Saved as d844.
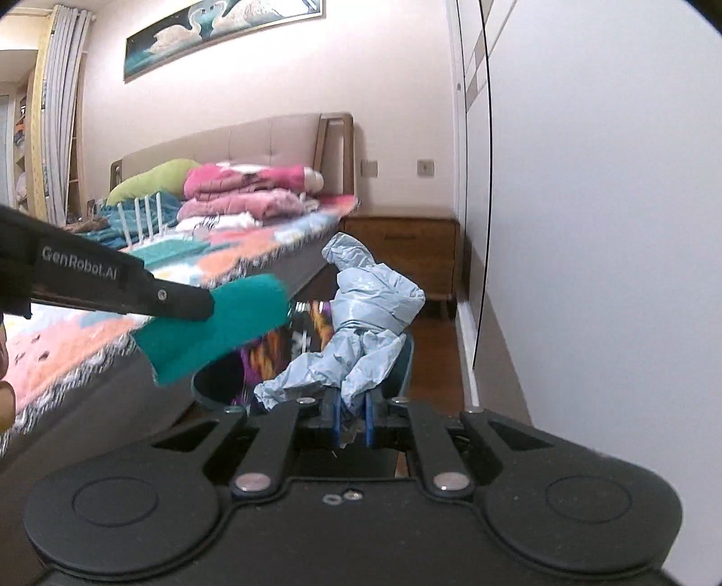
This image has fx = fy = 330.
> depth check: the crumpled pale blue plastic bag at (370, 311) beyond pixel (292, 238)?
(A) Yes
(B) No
B
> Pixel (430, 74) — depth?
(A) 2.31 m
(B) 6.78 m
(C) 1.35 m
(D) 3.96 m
C
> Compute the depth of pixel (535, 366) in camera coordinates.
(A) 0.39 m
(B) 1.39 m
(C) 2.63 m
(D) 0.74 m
A
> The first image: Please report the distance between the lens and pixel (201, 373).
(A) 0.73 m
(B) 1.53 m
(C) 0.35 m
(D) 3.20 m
C
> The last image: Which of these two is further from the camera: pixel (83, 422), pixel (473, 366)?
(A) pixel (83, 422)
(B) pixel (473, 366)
B
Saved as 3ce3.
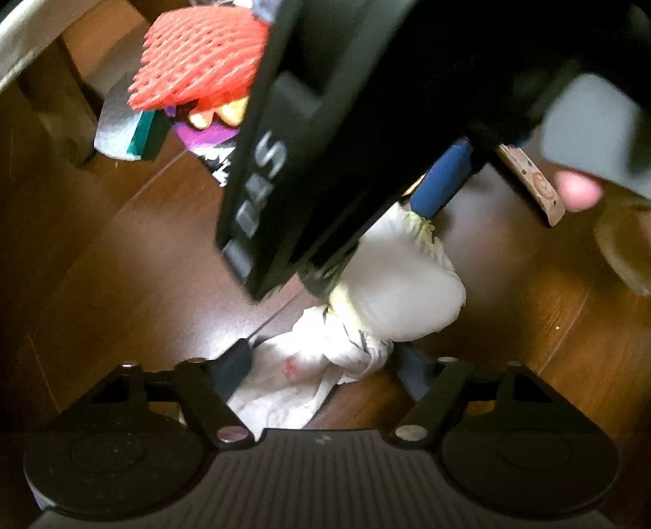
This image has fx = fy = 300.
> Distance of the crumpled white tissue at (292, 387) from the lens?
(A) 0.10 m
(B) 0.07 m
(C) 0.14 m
C
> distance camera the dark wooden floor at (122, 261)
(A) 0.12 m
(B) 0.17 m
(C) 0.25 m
B
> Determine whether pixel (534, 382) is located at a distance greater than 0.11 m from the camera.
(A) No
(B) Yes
A
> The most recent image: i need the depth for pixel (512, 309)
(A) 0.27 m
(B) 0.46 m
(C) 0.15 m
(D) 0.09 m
C
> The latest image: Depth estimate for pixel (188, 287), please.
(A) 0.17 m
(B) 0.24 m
A
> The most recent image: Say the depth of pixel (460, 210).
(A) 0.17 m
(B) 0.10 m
A
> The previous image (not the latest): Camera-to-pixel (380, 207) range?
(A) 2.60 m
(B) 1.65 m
B
